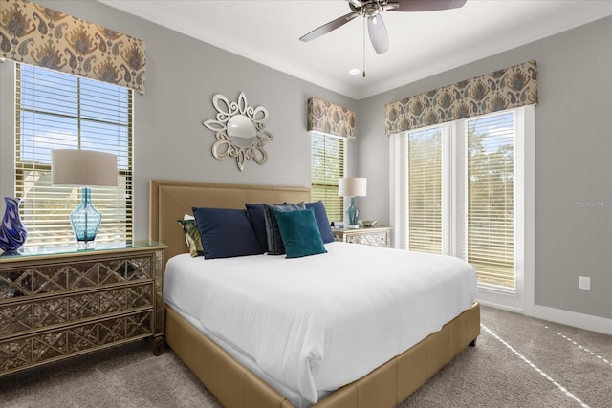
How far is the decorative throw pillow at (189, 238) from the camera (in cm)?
258.8
